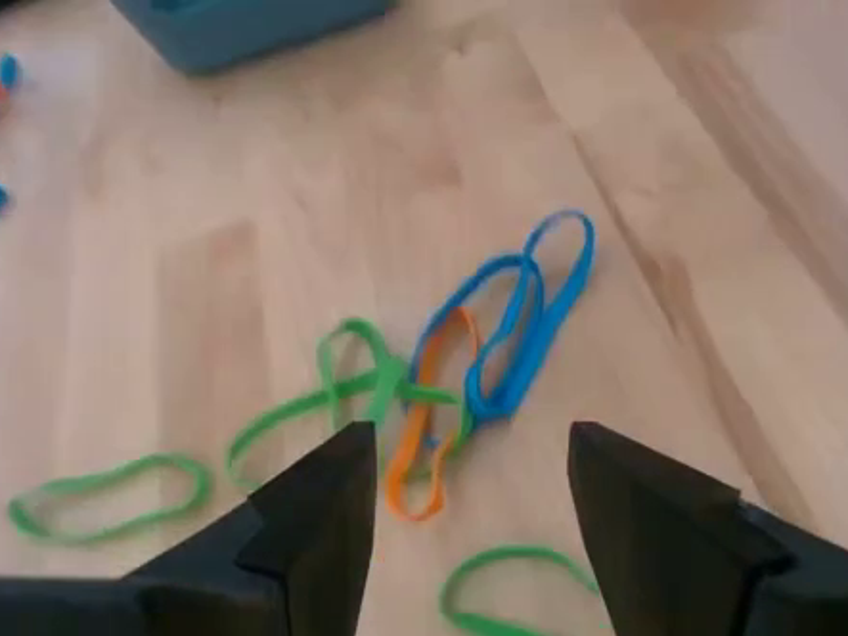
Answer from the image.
Q1. depth from camera for the glossy teal basket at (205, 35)
Report lengths in centimeters. Answer in JSON.
A1. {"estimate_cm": 31.2}

Q2. Give me the in-plane correction for aiming the gripper at the glossy teal basket. Report lengths in centimeters. Answer in JSON. Count right and up as positive.
A2. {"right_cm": -12.0, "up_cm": 9.9}

